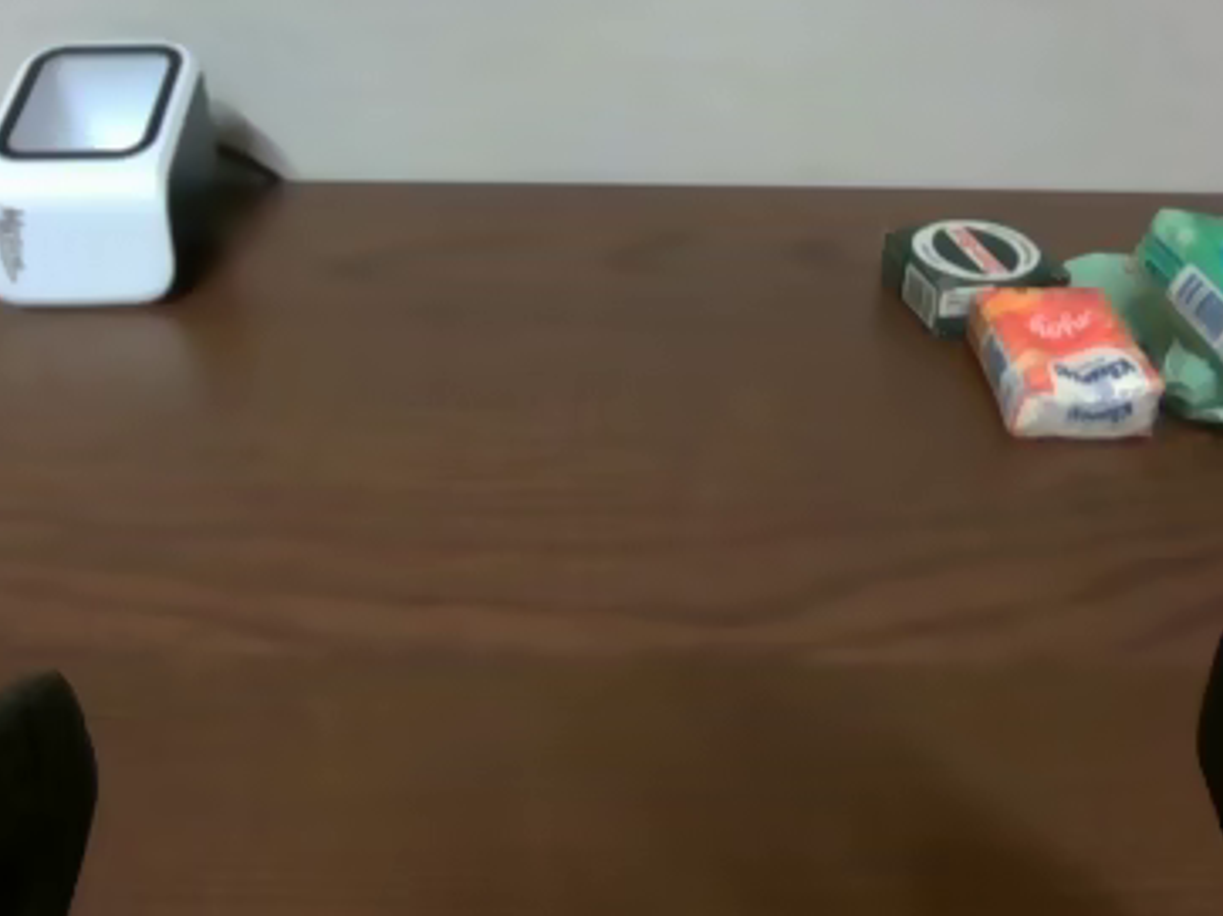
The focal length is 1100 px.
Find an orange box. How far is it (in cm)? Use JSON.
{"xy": [1079, 387], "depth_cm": 40.5}
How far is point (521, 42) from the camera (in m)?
0.585
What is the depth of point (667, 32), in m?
0.582
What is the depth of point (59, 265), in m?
0.485
